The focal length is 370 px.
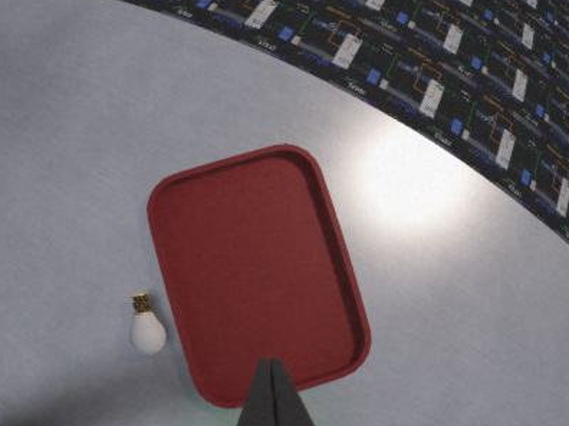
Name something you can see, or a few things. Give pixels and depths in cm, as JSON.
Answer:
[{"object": "tray", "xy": [257, 273], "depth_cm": 26.0}, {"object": "bulb", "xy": [145, 327], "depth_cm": 22.6}]

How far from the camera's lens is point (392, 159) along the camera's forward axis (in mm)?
288

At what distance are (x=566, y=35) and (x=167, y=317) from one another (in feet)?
7.76

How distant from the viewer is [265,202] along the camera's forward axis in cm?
27.0

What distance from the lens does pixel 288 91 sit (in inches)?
11.50

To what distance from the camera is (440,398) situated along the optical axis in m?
0.26

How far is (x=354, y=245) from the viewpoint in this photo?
0.894ft

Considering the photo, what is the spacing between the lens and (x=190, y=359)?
0.23 meters

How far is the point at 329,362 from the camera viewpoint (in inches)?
9.92

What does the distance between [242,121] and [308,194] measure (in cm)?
7.7

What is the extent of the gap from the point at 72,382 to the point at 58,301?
0.07m

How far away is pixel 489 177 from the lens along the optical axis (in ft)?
4.21

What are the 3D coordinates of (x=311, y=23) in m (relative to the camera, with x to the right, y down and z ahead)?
(0.120, -0.742, 1.341)

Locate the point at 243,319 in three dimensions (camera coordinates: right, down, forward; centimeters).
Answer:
(-2.8, 7.4, 25.3)

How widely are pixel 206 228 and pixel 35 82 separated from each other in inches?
8.64
